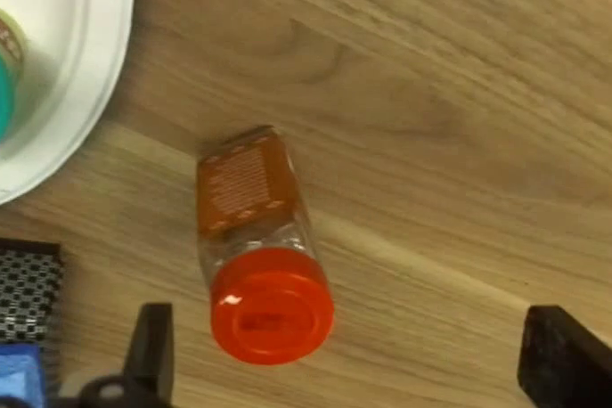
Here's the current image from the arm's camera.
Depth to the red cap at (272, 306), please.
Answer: Roughly 22.3 centimeters.
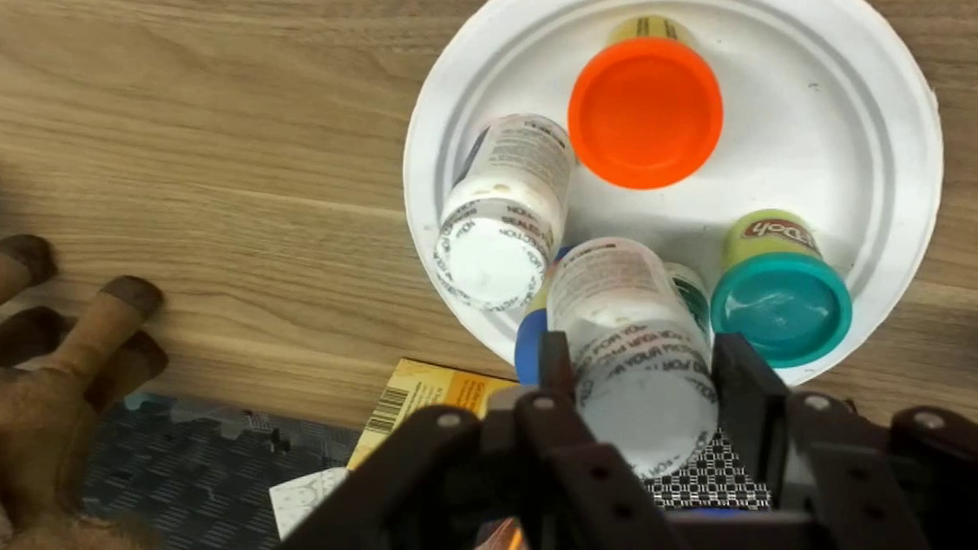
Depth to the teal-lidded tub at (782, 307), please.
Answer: Roughly 24.1 centimeters.
